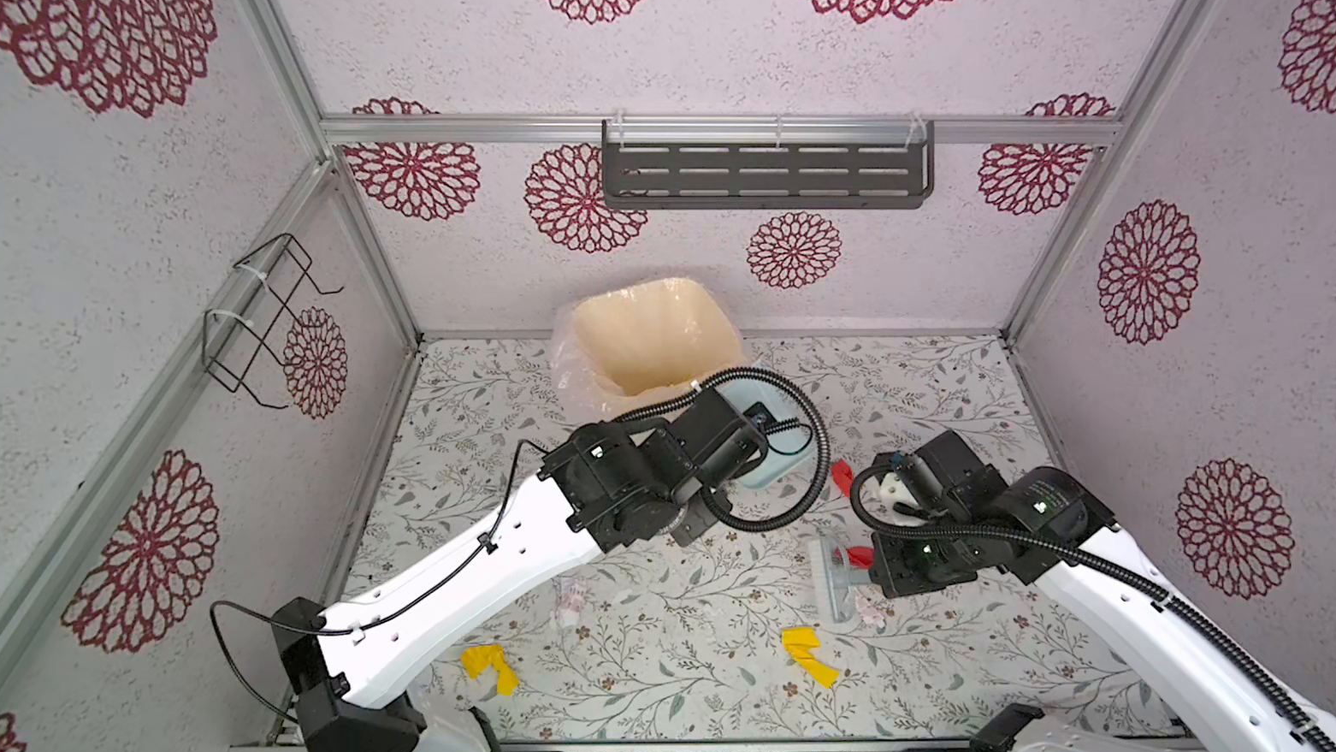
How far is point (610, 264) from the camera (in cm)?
116.3
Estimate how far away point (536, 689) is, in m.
0.83
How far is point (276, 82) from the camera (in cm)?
86.5
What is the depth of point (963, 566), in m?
0.57
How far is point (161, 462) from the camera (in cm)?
68.4
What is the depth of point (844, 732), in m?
0.80
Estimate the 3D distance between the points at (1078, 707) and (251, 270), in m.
1.18
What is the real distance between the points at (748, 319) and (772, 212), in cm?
23.7
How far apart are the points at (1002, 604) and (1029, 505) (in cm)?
50.9
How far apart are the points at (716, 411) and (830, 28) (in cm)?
64.5
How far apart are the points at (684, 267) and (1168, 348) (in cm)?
75.6
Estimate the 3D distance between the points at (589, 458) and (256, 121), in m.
0.74
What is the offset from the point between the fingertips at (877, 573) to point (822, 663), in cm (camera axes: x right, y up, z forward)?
-3.9, -15.1, 11.3
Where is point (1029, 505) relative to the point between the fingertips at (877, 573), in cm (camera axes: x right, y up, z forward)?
4.3, 12.2, -24.7
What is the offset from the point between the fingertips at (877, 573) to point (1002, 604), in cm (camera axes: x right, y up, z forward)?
23.2, -9.3, 17.4
